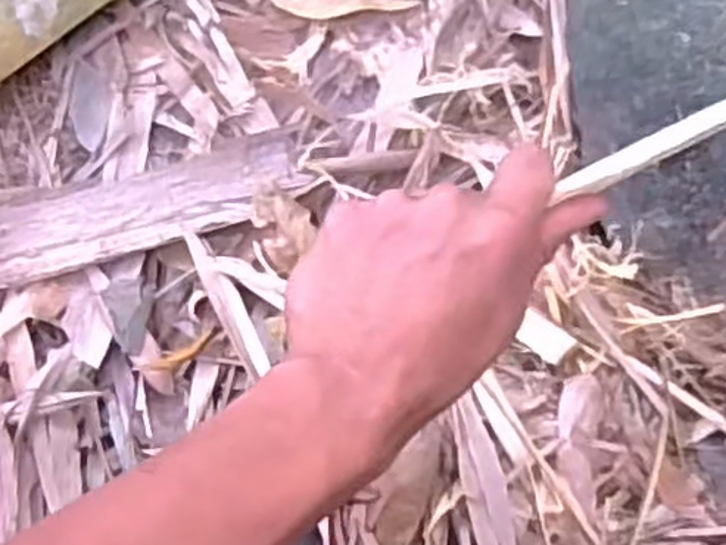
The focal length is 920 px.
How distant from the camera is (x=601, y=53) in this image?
47.0 centimetres

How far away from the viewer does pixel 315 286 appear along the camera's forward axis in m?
0.363

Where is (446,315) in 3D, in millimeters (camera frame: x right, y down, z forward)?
(30, 16, 347)

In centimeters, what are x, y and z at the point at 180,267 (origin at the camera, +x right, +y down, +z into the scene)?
(-13.3, -0.4, 65.6)

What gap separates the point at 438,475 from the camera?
1.681 feet

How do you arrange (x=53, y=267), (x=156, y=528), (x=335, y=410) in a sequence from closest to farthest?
1. (x=156, y=528)
2. (x=335, y=410)
3. (x=53, y=267)

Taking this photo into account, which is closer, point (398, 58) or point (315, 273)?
point (315, 273)

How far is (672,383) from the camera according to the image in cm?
50.5

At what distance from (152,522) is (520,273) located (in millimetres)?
172

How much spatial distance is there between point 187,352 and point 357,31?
0.261 m

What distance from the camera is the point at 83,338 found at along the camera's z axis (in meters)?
0.630

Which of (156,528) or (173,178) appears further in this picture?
(173,178)

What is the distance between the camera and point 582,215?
384mm

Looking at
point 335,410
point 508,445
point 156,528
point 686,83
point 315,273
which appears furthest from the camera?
point 508,445

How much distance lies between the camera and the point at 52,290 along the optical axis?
0.641m

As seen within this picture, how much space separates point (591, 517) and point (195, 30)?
430mm

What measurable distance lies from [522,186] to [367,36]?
1.133 ft

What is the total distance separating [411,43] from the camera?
0.663 meters

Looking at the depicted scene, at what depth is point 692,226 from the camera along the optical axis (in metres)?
0.478

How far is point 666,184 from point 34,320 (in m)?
0.432

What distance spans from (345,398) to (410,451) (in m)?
0.183

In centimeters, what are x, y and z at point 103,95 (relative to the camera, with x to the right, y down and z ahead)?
(-19.6, -13.4, 68.1)

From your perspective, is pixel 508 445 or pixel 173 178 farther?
pixel 173 178
